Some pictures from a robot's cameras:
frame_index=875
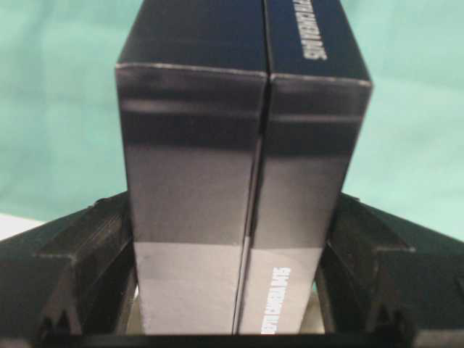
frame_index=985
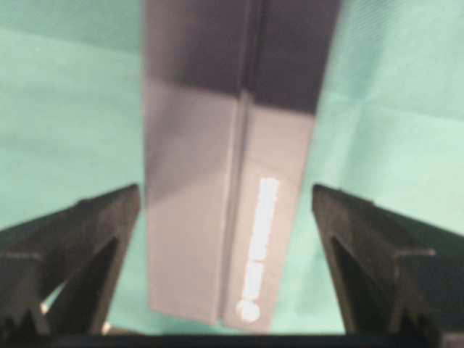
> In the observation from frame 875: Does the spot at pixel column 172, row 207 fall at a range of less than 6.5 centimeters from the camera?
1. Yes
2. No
2. No
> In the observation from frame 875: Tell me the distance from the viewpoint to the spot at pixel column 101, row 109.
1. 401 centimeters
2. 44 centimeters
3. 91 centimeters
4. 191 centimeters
2. 44 centimeters
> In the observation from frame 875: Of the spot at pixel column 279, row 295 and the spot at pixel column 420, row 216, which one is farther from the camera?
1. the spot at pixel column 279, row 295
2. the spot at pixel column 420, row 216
2. the spot at pixel column 420, row 216
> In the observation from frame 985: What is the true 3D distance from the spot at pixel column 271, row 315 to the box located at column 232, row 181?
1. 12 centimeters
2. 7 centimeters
2. 7 centimeters
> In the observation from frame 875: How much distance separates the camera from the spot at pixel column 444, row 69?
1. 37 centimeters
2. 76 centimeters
1. 37 centimeters
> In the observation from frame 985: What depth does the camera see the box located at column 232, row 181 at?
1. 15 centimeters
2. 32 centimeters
1. 15 centimeters
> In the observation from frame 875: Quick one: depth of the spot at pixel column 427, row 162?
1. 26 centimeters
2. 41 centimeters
2. 41 centimeters
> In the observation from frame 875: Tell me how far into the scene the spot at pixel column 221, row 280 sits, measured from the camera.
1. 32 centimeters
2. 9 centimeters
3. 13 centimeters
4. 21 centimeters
3. 13 centimeters
